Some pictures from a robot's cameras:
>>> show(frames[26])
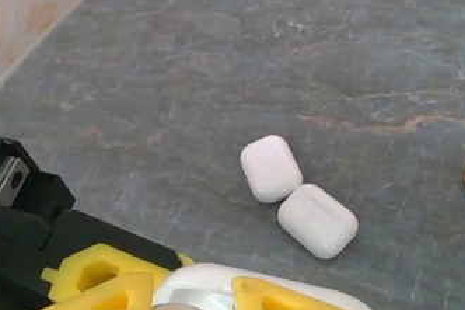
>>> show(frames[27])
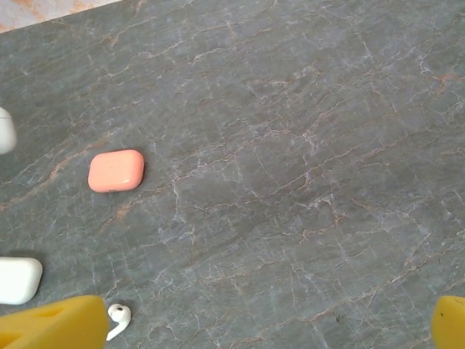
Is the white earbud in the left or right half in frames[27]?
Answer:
left
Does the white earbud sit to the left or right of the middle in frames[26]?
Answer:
right
